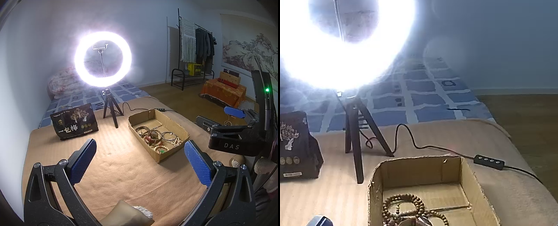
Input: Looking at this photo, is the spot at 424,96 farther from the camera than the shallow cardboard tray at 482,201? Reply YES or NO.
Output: YES.
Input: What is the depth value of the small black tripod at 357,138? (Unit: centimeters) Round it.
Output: The small black tripod at 357,138 sits 55 centimeters from the camera.
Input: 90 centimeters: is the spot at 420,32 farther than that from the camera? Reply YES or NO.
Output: YES.
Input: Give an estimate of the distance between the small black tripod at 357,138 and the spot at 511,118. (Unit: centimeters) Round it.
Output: Measured point to point, the small black tripod at 357,138 and the spot at 511,118 are 126 centimeters apart.
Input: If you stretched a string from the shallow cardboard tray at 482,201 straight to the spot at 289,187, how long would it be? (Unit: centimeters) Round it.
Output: From the shallow cardboard tray at 482,201 to the spot at 289,187 it is 41 centimeters.
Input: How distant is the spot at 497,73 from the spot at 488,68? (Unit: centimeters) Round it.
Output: The segment joining the spot at 488,68 and the spot at 497,73 has a length of 8 centimeters.
